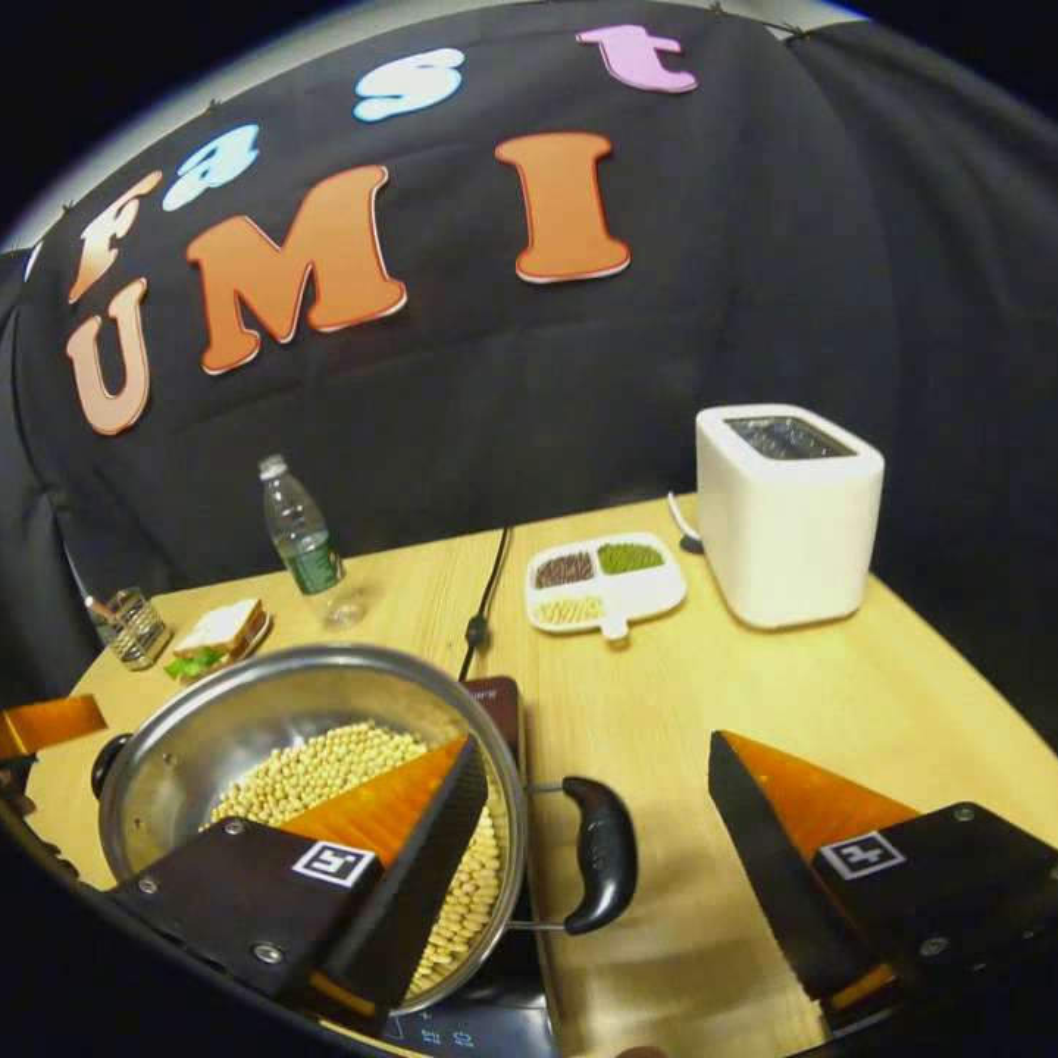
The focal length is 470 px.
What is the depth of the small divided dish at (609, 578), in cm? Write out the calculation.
Real size: about 15.8 cm
Edge pixels: (526, 601), (683, 575)
Size in pixels = sqrt((683 - 526)^2 + (601 - 575)^2) = 159 px
Distance = focal length * real size / size in pixels = 470 * 15.8 / 159 = 46.7 cm
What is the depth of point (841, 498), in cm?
29.3
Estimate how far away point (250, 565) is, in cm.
69.5
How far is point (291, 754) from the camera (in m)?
0.249
